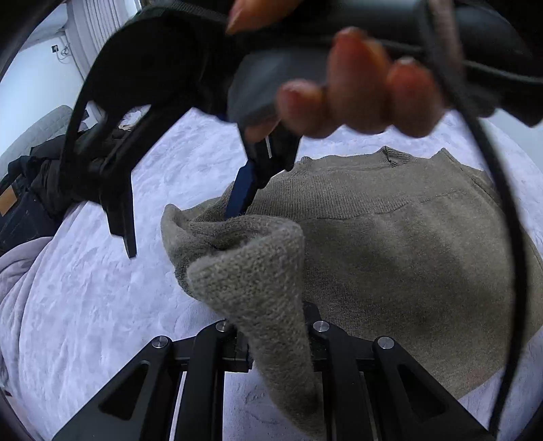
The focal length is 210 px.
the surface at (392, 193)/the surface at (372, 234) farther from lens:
the surface at (392, 193)
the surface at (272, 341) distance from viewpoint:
68 mm
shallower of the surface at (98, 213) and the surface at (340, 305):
the surface at (340, 305)
